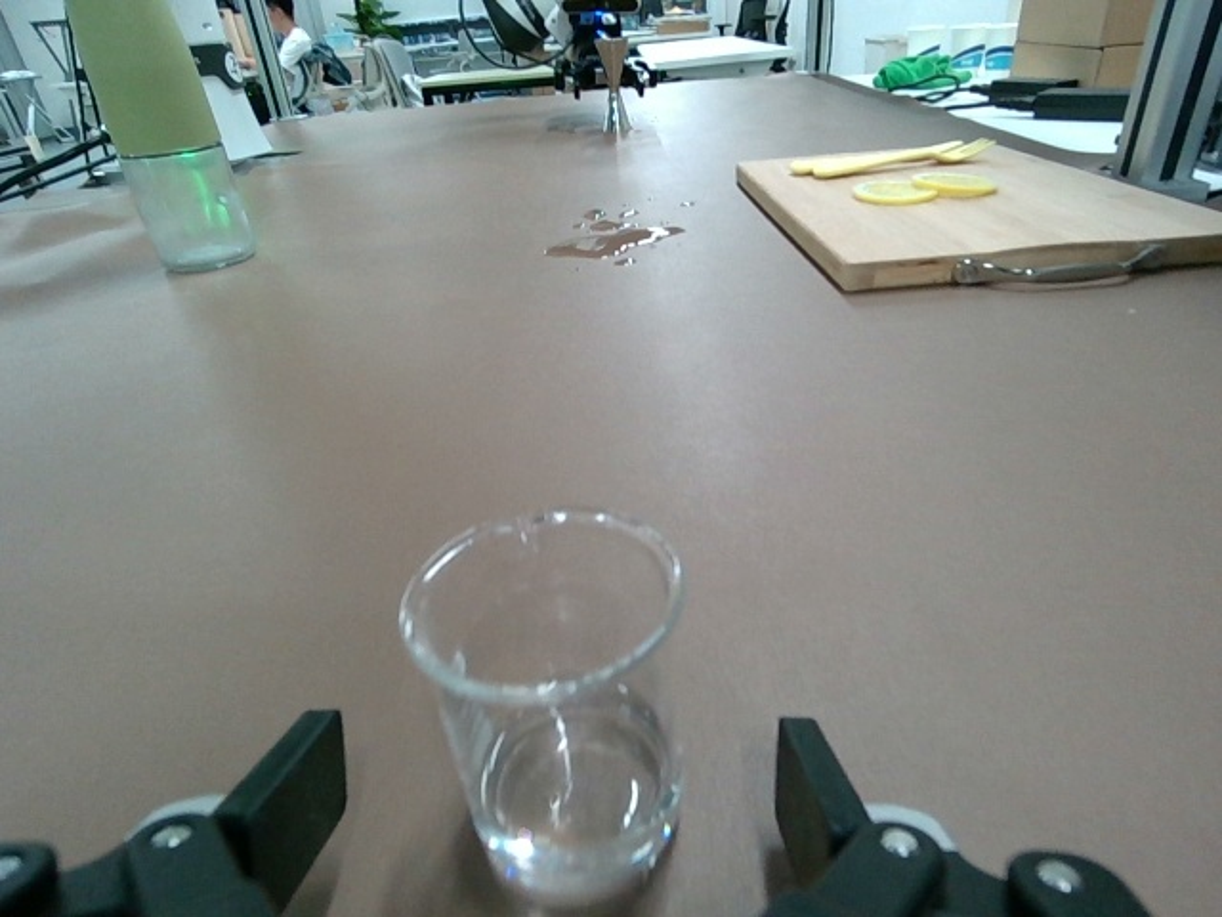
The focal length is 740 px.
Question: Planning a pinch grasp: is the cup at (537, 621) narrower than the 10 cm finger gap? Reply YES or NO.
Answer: YES

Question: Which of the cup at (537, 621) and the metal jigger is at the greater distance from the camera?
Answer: metal jigger

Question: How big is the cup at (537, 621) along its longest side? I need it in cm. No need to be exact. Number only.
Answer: 9

